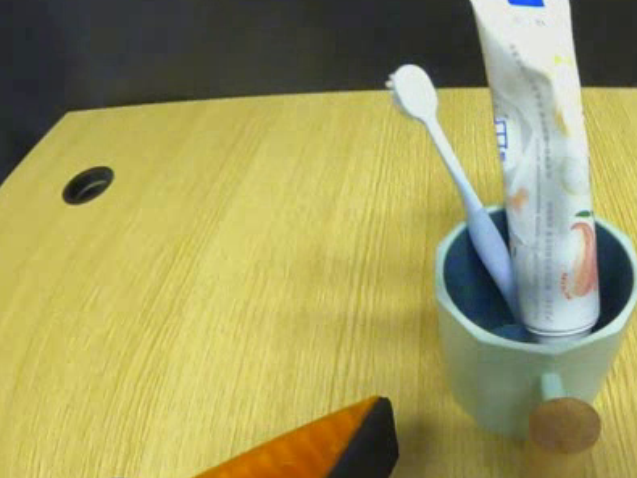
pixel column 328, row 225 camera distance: 0.368 meters
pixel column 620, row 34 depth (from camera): 0.360 meters
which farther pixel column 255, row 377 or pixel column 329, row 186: pixel column 329, row 186
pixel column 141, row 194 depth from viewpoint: 0.446 meters
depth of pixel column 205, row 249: 0.378 meters
